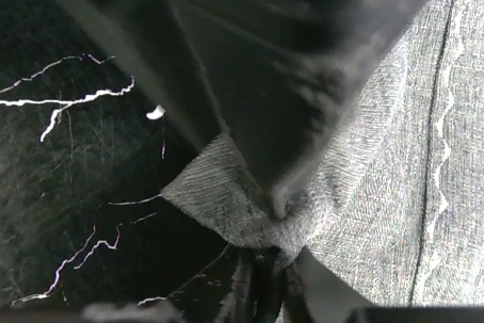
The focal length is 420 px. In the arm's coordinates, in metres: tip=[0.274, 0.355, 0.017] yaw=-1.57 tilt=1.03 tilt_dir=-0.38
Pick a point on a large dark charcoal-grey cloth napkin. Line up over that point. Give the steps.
Large dark charcoal-grey cloth napkin: pixel (455, 192)
Where the gripper would land: (257, 233)
Error right in the image ~ 0.116 m
Error up in the image ~ 0.016 m
Image right, in the arm's axes = (cos(yaw), sin(yaw)) = (cos(-1.57), sin(-1.57)) = (0.001, -1.000)
Image up, in the arm's axes = (-sin(yaw), cos(yaw)) = (1.000, 0.001)
Move = error right * image right + error up * image up = 0.116 * (0.001, -1.000) + 0.016 * (1.000, 0.001) = (0.016, -0.116) m
New position = tip + move = (0.274, 0.355) + (0.016, -0.116) = (0.290, 0.239) m
Distance to move = sqrt(0.016**2 + (-0.116)**2) = 0.117 m
Lined up to begin with (within 0.02 m)? 0.117 >= 0.02, so no
